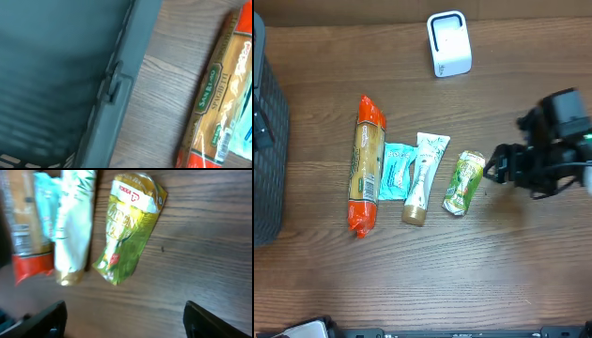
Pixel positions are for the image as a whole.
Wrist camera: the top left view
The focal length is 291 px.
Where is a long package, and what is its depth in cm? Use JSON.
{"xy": [223, 101], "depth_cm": 40.2}
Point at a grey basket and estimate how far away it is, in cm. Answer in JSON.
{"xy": [138, 44], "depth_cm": 18.4}
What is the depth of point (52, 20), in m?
0.437
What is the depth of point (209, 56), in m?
0.466
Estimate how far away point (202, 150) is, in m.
0.388
